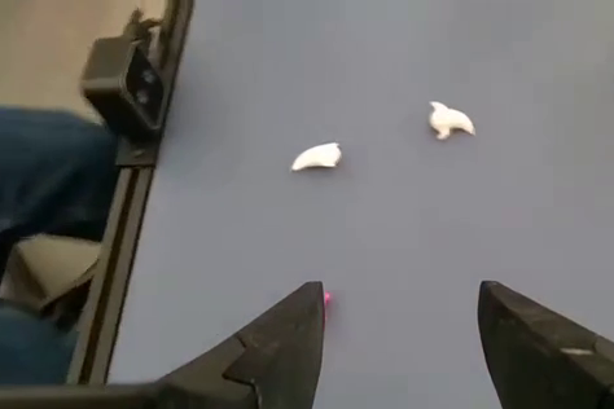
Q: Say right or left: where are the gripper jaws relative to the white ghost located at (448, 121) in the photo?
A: left
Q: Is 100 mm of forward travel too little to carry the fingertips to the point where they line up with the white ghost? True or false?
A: True.
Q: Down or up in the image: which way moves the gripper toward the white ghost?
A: up
